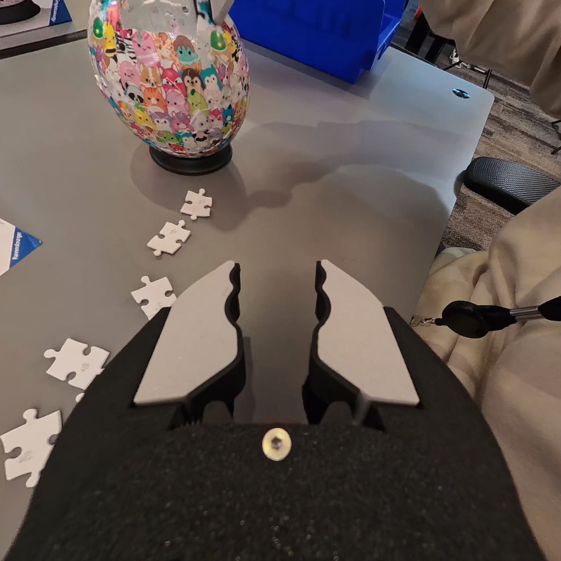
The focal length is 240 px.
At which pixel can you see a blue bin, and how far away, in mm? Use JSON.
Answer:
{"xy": [309, 33], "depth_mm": 383}

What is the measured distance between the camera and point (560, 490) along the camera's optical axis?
4.81 inches

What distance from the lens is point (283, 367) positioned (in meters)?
0.18

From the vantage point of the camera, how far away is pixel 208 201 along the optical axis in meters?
0.24

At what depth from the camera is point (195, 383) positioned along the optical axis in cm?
6.5

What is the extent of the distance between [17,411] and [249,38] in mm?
601

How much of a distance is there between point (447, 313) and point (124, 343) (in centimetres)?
25.5

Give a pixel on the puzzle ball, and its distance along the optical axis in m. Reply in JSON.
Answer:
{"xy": [170, 91], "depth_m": 0.175}

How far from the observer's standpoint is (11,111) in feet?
0.85

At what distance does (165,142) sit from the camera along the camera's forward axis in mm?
208

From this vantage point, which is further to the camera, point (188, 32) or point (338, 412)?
point (188, 32)

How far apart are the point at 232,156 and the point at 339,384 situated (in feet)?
0.95

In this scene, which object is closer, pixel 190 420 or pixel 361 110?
pixel 190 420

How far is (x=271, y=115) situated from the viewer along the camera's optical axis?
0.33 m

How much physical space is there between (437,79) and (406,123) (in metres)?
0.22

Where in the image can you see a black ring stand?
(191, 161)

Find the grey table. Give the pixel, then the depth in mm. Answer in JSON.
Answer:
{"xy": [349, 152], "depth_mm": 321}

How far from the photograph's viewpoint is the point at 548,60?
21.8 cm

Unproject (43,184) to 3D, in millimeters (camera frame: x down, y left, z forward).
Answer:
(-91, 224, 223)

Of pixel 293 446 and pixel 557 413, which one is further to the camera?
pixel 557 413

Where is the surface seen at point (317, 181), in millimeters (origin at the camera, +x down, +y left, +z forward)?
(-120, -44, 284)
